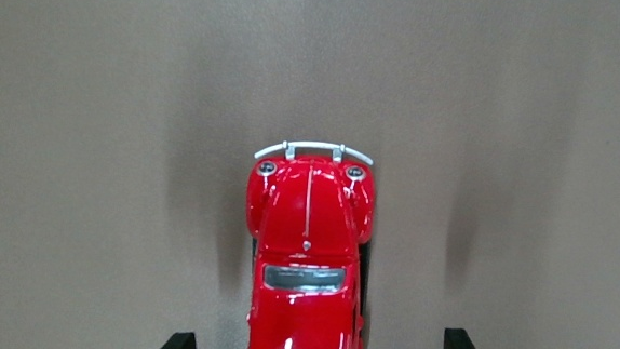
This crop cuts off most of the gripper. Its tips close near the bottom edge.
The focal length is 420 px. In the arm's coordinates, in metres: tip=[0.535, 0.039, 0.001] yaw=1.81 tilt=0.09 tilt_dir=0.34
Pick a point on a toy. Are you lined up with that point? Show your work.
Toy: pixel (305, 296)
Where the gripper would land: (322, 339)
Offset right in the picture ≈ -0.004 m
Offset up in the picture ≈ 0.029 m
Picture right, in the arm's axes = (cos(yaw), sin(yaw)) = (cos(1.81), sin(1.81)) = (-0.237, 0.972)
Picture up, in the arm's axes = (-sin(yaw), cos(yaw)) = (-0.972, -0.237)
Move = offset right × picture right + offset up × picture up = -0.004 × (-0.237, 0.972) + 0.029 × (-0.972, -0.237) = (-0.027, -0.011) m
Goal = tip + move = (0.535, 0.039) + (-0.027, -0.011) = (0.508, 0.028) m
Length of the move = √((-0.027)² + (-0.011)²) = 0.029 m
Lined up (within 0.02 m)? 0.029 ≥ 0.02, so no
